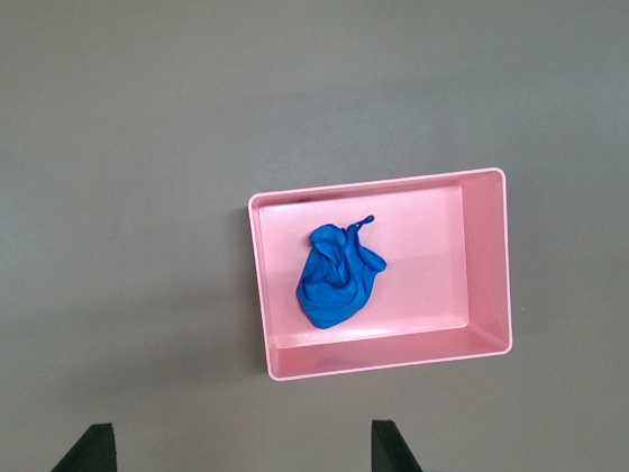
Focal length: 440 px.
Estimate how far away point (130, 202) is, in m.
0.628
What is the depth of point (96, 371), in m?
0.659
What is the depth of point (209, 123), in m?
0.615
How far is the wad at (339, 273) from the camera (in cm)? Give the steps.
Real span ~ 13.8 cm
Edge pixels: (327, 224), (351, 316)
Span in pixels = sqrt((351 - 327)**2 + (316 - 224)**2) = 95 px
Depth = focal length * real span / span in pixels = 440 * 13.8 / 95 = 63.9 cm
